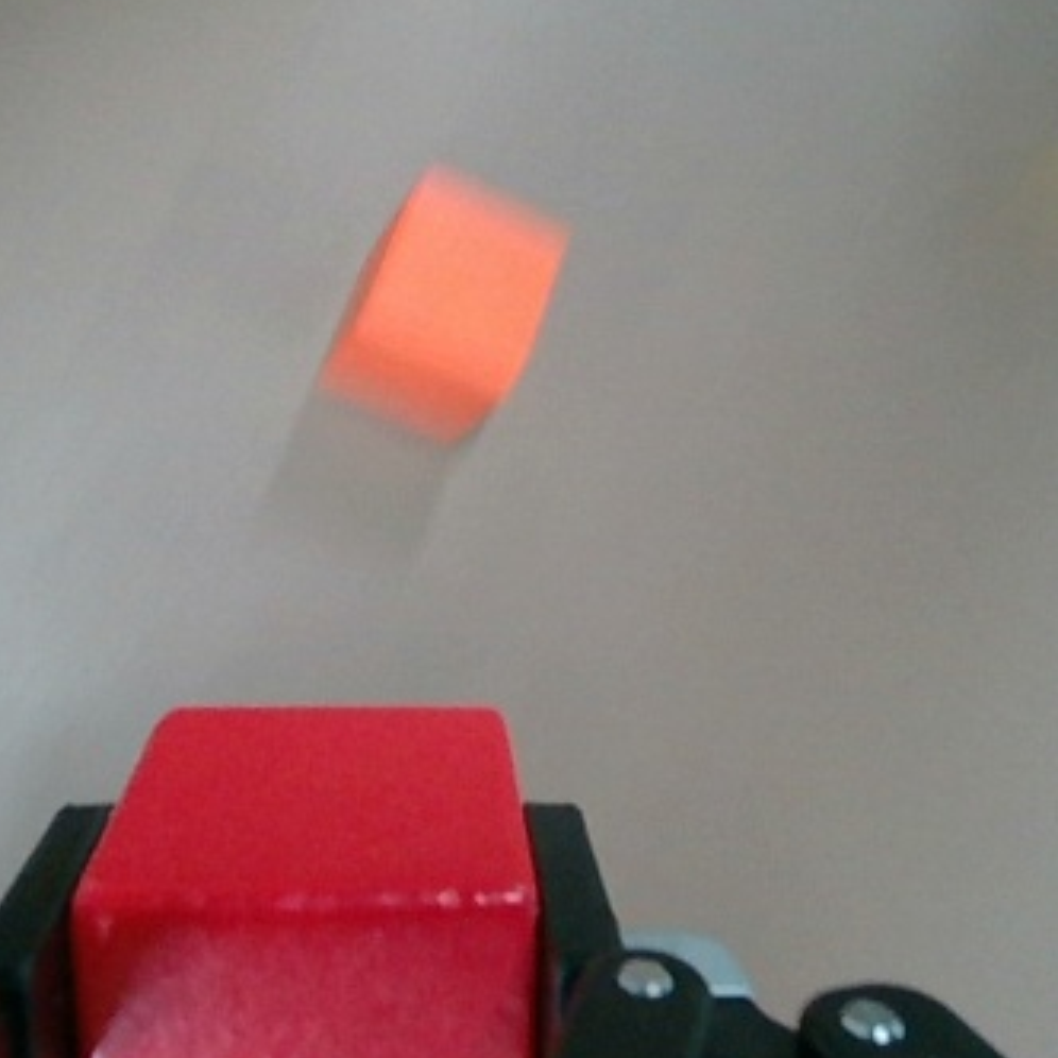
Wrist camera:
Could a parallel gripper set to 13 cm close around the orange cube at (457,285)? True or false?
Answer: true
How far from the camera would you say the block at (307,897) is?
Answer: In camera coordinates, the block at (307,897) has a depth of 12.6 cm.
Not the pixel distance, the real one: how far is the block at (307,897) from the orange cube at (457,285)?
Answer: The segment joining the block at (307,897) and the orange cube at (457,285) has a length of 25.9 cm.
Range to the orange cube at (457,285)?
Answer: From the lens, the orange cube at (457,285) is about 36.9 cm away.
